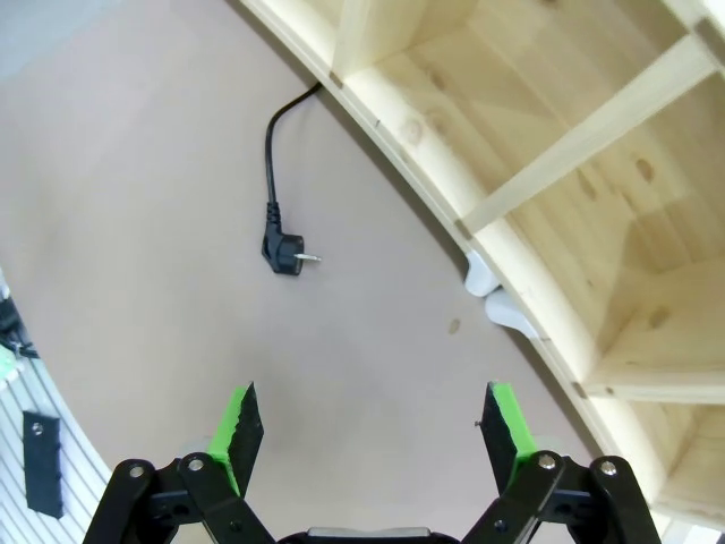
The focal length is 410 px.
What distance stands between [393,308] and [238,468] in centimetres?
29.2

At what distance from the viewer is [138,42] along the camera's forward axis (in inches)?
15.48

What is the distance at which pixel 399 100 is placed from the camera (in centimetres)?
35.5

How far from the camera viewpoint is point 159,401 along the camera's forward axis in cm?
33.3

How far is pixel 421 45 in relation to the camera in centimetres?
37.2

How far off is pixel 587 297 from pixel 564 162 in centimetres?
19.4

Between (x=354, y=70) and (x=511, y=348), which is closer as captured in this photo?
(x=354, y=70)

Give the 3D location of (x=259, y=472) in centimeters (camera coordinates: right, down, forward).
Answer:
(-9.4, 17.3, 33.9)

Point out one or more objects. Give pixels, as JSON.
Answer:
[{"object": "cable", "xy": [270, 170]}]

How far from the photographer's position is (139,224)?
359 mm

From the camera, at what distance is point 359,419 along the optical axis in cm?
36.5

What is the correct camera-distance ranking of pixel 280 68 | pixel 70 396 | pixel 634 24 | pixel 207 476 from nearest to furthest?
1. pixel 207 476
2. pixel 634 24
3. pixel 70 396
4. pixel 280 68

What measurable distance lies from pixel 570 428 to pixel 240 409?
1.343 ft

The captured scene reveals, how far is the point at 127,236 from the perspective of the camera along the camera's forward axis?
35.4 centimetres

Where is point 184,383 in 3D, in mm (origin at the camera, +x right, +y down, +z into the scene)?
(-163, 92, 341)

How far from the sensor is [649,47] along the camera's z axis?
236mm

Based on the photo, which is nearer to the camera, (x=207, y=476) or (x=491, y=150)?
(x=207, y=476)

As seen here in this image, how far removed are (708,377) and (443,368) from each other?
24.5 cm
